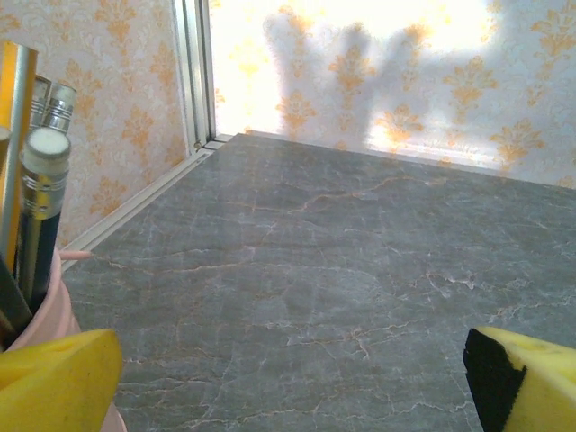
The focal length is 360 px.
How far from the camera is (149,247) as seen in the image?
295mm

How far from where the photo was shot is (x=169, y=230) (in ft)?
1.034

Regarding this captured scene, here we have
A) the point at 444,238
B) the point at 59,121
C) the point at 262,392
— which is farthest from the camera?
the point at 444,238

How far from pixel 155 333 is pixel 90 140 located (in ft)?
0.783

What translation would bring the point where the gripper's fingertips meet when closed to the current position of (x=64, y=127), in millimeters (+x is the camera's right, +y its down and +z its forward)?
(-68, -62, 13)

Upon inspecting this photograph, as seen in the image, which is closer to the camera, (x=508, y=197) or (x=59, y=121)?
(x=59, y=121)

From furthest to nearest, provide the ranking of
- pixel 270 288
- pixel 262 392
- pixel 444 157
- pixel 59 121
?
pixel 444 157 → pixel 270 288 → pixel 262 392 → pixel 59 121

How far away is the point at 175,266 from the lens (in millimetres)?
277

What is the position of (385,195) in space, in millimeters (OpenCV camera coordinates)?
(110, -23, 383)

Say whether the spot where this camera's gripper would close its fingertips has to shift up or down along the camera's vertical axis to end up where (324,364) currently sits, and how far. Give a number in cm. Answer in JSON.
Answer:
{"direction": "down", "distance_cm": 5.3}

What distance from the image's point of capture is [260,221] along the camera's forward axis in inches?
13.11

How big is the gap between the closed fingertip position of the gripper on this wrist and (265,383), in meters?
0.122

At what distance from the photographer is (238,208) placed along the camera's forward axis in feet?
1.152

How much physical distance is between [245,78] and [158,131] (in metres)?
0.143

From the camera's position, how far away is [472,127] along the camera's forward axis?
0.440 m

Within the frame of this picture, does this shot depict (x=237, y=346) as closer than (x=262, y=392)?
No

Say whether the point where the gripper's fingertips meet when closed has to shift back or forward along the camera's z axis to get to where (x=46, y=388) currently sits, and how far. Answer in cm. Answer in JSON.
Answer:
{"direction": "back", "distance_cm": 2.3}

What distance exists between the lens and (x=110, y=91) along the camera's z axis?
377 millimetres

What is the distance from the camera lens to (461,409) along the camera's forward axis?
19.1 cm

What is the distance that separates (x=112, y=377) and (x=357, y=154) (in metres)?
0.424

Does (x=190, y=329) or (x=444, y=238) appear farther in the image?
(x=444, y=238)

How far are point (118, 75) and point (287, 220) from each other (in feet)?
0.809

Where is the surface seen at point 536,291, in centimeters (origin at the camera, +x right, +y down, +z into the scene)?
(19.4, 5.7, 26.8)

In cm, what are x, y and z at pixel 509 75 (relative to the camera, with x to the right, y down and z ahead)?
(25.9, -16.2, 40.1)

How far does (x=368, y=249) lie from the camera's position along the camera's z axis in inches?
11.94

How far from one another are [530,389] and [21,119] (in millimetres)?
134

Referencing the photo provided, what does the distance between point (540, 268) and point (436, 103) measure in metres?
0.238
